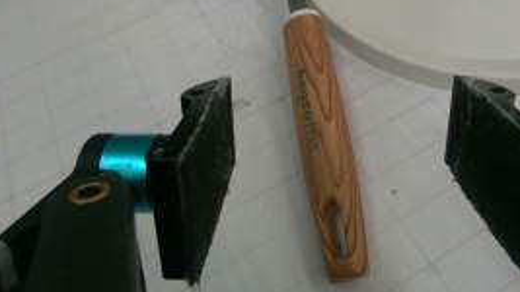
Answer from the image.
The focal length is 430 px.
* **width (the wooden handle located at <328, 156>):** 2 cm.
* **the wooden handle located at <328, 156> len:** 12 cm.
